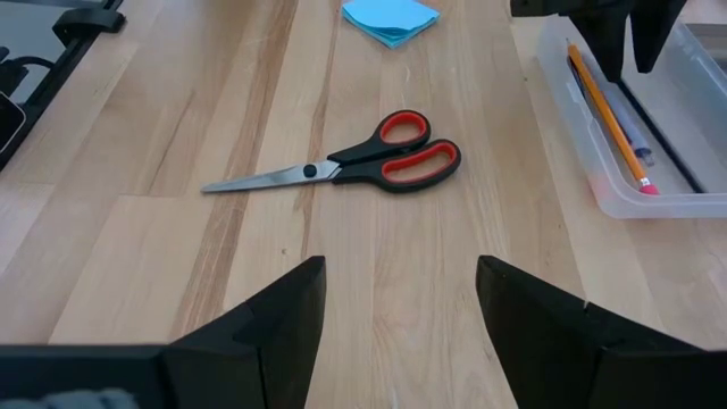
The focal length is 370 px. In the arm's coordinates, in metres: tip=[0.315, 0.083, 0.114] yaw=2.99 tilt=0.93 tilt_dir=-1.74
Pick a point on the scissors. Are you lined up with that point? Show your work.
Scissors: pixel (367, 163)
Going straight down, the gripper lands at: (378, 355)
Gap right in the picture ≈ -0.007 m
Gap up in the picture ≈ 0.137 m
Picture right, in the arm's axes = (cos(yaw), sin(yaw)) = (cos(2.99), sin(2.99)) = (-0.989, 0.151)
Picture up, in the arm's axes = (-sin(yaw), cos(yaw)) = (-0.151, -0.989)
Move = gap right × picture right + gap up × picture up = -0.007 × (-0.989, 0.151) + 0.137 × (-0.151, -0.989) = (-0.014, -0.137) m
Goal = tip + move = (0.315, 0.083) + (-0.014, -0.137) = (0.301, -0.054) m
Length of the move = √((-0.014)² + (-0.137)²) = 0.138 m
Lined up (within 0.02 m)? 0.138 ≥ 0.02, so no
